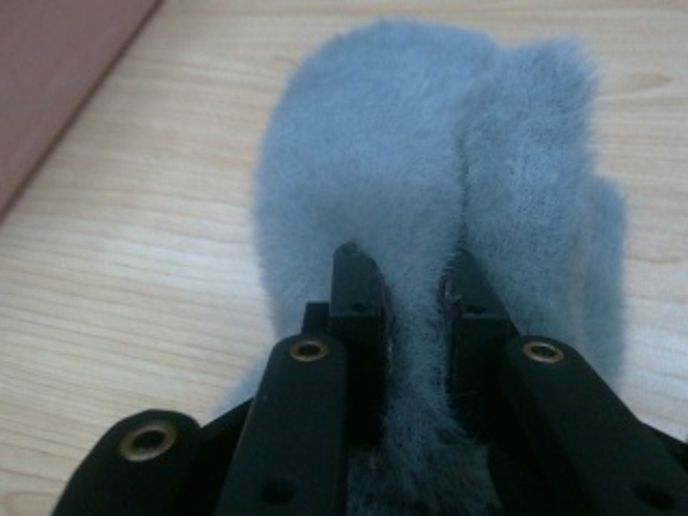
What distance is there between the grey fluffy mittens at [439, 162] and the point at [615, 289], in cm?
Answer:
Around 9.6 cm
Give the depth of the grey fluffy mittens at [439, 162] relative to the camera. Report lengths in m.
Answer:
Around 0.108 m
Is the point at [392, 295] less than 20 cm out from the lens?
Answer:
Yes
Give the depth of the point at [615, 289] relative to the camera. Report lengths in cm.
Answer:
Around 16.0 cm
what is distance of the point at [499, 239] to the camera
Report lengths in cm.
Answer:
Around 10.1 cm
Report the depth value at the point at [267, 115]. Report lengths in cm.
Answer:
Around 23.4 cm
